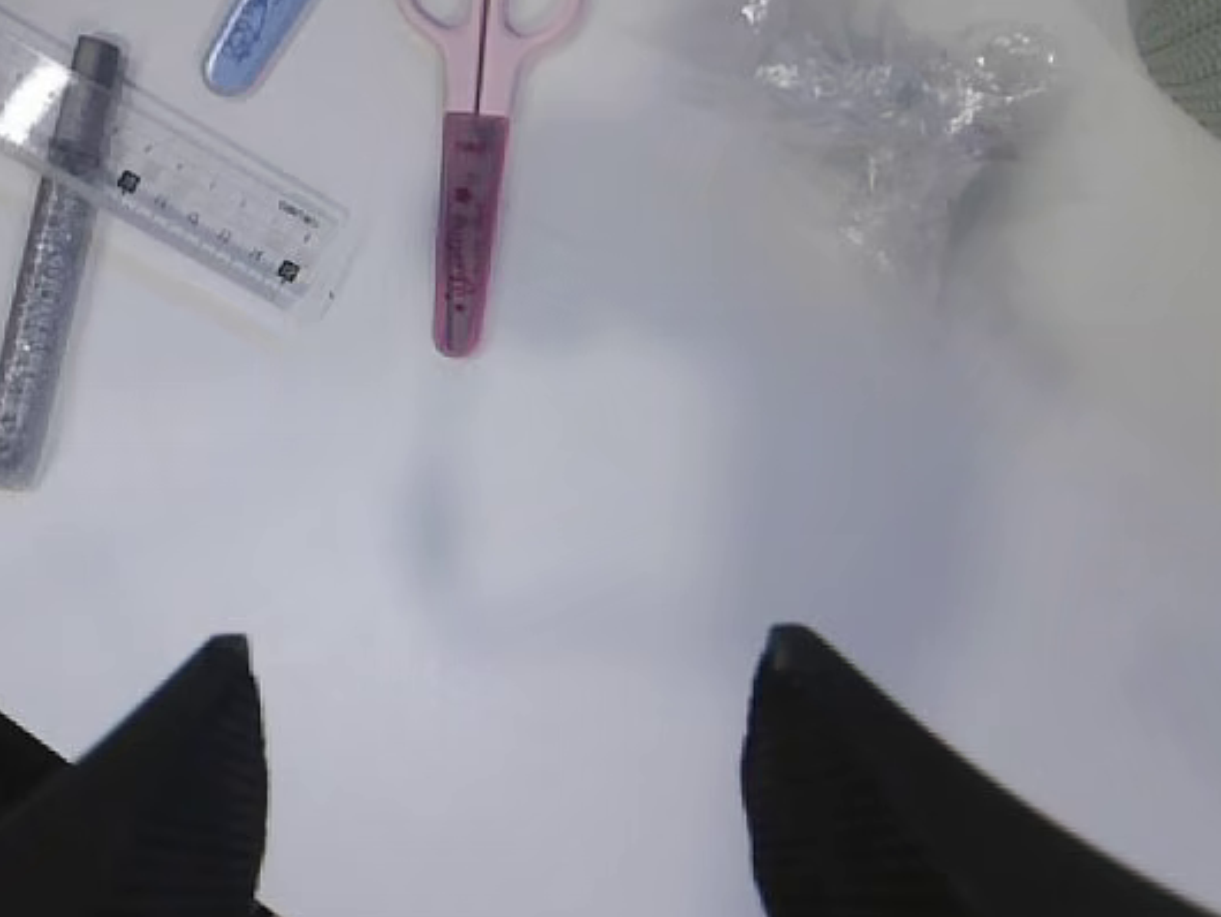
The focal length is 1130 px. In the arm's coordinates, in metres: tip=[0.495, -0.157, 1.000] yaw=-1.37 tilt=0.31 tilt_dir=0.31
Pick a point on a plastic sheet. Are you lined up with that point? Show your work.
Plastic sheet: at (908, 91)
Where the gripper would land: (509, 426)
Gap right in the image ≈ 0.113 m
Gap up in the image ≈ 0.095 m
Image right, in the arm's axes = (cos(yaw), sin(yaw)) = (cos(-1.37), sin(-1.37)) = (0.199, -0.980)
Image up, in the arm's axes = (-sin(yaw), cos(yaw)) = (0.980, 0.199)
Move = gap right × image right + gap up × image up = 0.113 × (0.199, -0.980) + 0.095 × (0.980, 0.199) = (0.116, -0.092) m
Goal = tip + move = (0.495, -0.157) + (0.116, -0.092) = (0.611, -0.249) m
Distance to move = √(0.116² + (-0.092)²) = 0.148 m
Lined up (within 0.02 m)? 0.148 ≥ 0.02, so no
